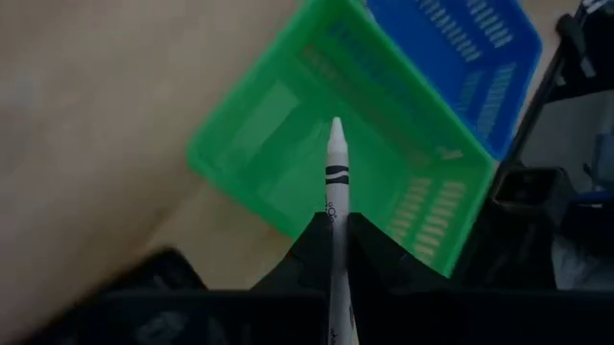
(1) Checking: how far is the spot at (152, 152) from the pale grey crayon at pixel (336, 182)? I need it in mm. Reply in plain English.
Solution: approx 106 mm
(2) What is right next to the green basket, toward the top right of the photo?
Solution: A blue plastic basket is next to the green one.
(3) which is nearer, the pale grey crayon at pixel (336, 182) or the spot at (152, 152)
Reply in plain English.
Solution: Closer: the pale grey crayon at pixel (336, 182)
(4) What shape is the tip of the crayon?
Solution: The crayon's tip is a tapered cone.
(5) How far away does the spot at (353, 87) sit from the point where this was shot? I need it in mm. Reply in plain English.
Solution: The spot at (353, 87) sits about 196 mm away.
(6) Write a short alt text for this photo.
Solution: Gripper holding a crayon above plastic baskets
